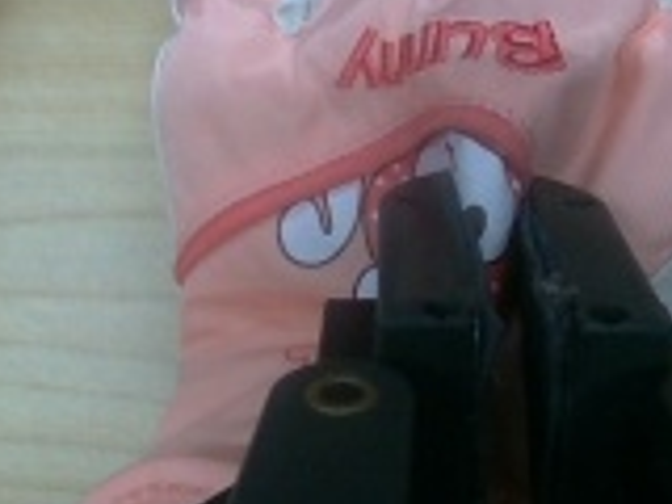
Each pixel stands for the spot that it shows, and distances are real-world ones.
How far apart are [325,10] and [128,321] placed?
65 millimetres

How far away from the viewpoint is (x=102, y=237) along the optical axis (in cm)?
16.0

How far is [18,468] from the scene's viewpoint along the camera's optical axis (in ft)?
0.47

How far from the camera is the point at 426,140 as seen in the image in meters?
0.10

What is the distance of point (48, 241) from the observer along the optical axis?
0.16m

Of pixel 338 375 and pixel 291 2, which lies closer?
pixel 338 375

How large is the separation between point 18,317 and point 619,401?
109mm

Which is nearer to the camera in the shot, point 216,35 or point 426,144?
point 426,144

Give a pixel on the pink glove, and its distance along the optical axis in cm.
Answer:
[577, 69], 10.2 cm

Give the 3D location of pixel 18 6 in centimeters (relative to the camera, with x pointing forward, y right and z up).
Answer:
(18.3, -6.3, 4.9)

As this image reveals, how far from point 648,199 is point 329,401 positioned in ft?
0.17

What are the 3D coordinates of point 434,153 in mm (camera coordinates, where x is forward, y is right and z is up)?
(103, 11, 11)

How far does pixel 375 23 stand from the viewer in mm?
111

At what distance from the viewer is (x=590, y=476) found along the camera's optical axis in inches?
3.14

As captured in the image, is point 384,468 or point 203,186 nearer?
point 384,468

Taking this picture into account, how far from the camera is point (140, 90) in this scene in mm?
172

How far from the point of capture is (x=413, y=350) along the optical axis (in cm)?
7.9

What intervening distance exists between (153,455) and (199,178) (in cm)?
3.7
